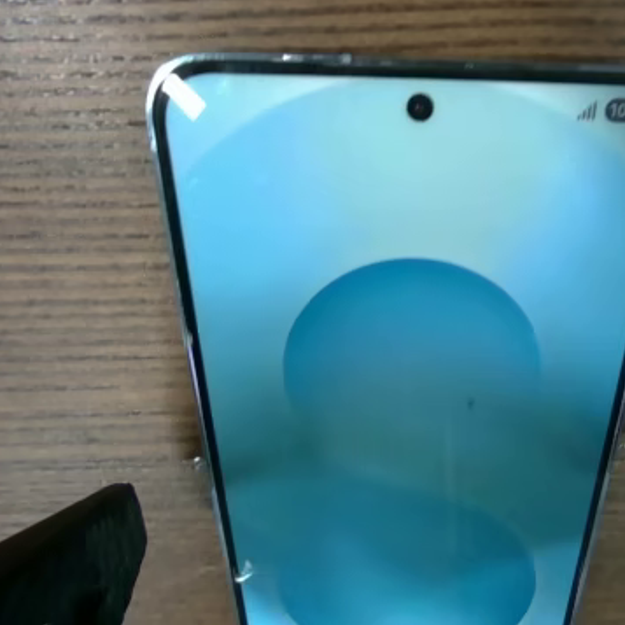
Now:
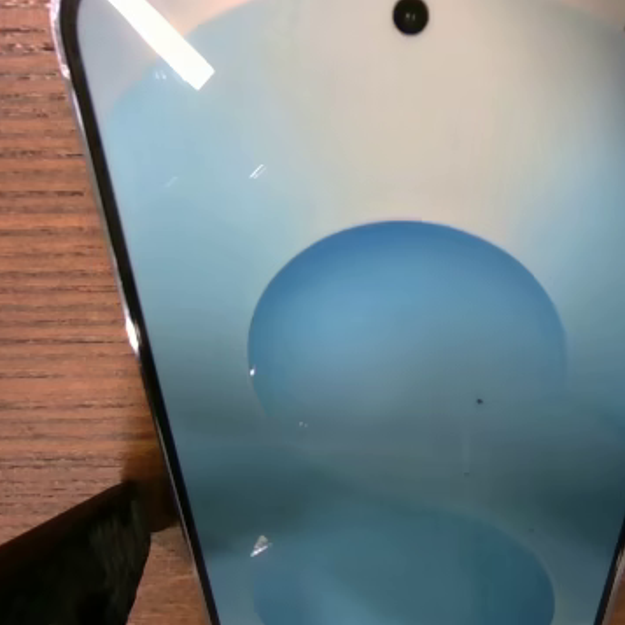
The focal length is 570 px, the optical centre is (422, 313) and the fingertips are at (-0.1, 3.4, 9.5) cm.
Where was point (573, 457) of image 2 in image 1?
[547, 450]
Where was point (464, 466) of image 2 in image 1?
[455, 460]
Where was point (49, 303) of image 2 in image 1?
[112, 326]
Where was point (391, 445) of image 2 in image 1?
[397, 441]
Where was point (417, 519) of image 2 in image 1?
[418, 506]
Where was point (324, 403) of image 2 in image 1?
[342, 406]
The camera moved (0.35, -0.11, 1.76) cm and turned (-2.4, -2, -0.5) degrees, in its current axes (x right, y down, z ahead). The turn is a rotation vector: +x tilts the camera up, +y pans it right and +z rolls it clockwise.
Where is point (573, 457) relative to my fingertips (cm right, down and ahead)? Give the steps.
Same point in image 1: (547, 450)
Lens distortion: small
Corrected for the turn = (547, 450) rotated by (2.4, 2, 0.5) degrees = (566, 427)
Disparity in y = 427 - 457 = -30 px
Pixels from centre = 427 - 313 = 114 px
Depth = (focal length · move down - pixels from centre · move ahead) / disparity = (570 · (-0.11) - 114 · 1.76) / (-30) = (-62.7 - 200.64) / (-30) = -263.34 / (-30) = 8.8 cm
Right of the camera = (x - centre x) · depth / focal length = (573 - 422) · 8.8 / 570 = 2.3 cm
Down from the camera = (y - centre y) · depth / focal length = (457 - 313) · 8.8 / 570 = 2.2 cm
From the fingertips = (right, down, depth) - fingertips = (2.3, 2.2, 8.8) - (-0.1, 3.4, 9.5) = (2.4, -1.2, -0.7) cm
Between the fingers? maybe
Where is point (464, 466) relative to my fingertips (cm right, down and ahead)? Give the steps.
Same point in image 1: (455, 460)
Lens distortion: small
Corrected for the turn = (455, 460) rotated by (2.4, 2, 0.5) degrees = (473, 436)
Disparity in y = 436 - 466 = -30 px
Pixels from centre = 436 - 313 = 123 px
Depth = (focal length · move down - pixels from centre · move ahead) / disparity = (570 · (-0.11) - 123 · 1.76) / (-30) = (-62.7 - 216.48) / (-30) = -279.18 / (-30) = 9.3 cm
Right of the camera = (x - centre x) · depth / focal length = (464 - 422) · 9.3 / 570 = 0.7 cm
Down from the camera = (y - centre y) · depth / focal length = (466 - 313) · 9.3 / 570 = 2.5 cm
From the fingertips = (right, down, depth) - fingertips = (0.7, 2.5, 9.3) - (-0.1, 3.4, 9.5) = (0.8, -0.9, -0.2) cm
Between the fingers? yes
